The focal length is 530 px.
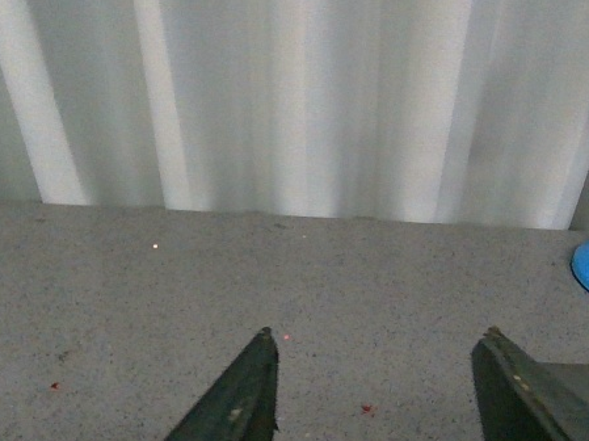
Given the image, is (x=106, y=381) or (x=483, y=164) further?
(x=483, y=164)

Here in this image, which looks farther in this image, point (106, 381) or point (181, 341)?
point (181, 341)

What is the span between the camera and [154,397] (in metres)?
0.401

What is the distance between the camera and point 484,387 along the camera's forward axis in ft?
0.303

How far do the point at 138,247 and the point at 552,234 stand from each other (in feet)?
1.612

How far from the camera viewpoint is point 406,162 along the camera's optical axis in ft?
1.993

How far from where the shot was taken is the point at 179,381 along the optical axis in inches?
16.37

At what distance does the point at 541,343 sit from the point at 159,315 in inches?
13.75

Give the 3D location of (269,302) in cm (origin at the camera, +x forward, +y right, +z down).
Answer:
(50.4, -2.3, 7.9)

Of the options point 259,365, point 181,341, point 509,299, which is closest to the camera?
point 259,365

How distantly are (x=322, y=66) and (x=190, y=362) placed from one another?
32.0 centimetres

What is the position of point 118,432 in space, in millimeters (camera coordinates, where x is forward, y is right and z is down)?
(373, -124, 150)

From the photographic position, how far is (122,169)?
0.664 meters

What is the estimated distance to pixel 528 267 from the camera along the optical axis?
22.13 inches

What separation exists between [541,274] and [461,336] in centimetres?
15.1

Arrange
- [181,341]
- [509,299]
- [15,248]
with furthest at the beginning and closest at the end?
1. [15,248]
2. [509,299]
3. [181,341]

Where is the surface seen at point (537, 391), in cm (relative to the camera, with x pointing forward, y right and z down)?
(7.7, 3.7, 2.6)

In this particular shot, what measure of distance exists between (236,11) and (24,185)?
0.360 meters

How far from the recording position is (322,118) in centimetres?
57.6

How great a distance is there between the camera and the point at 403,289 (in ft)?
1.725

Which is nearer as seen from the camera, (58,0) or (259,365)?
(259,365)

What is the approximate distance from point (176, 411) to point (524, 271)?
1.273 feet

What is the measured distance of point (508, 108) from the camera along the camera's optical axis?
590 millimetres
